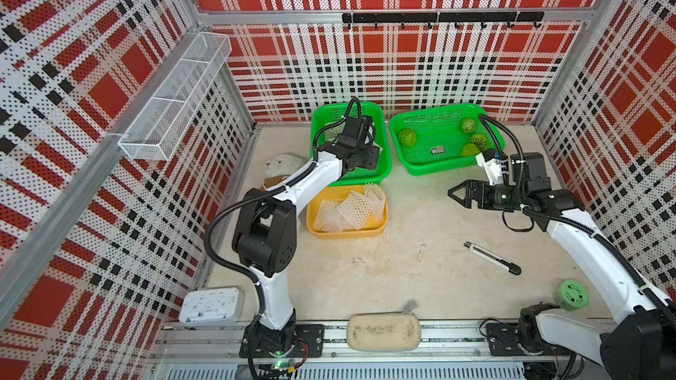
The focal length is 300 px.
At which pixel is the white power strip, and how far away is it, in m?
(223, 305), 0.768 m
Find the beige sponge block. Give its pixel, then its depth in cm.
(372, 331), 72.6 cm
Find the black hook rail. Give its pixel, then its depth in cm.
(535, 18), 90.0 cm
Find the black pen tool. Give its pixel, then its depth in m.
(501, 261), 0.868 m
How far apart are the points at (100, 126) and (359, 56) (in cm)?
71.8
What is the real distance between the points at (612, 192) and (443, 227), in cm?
49.5
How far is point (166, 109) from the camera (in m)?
0.750
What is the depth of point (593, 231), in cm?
49.1
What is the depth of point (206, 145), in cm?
97.8
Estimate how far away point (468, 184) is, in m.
0.701
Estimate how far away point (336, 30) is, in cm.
97.1
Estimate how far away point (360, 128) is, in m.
0.742
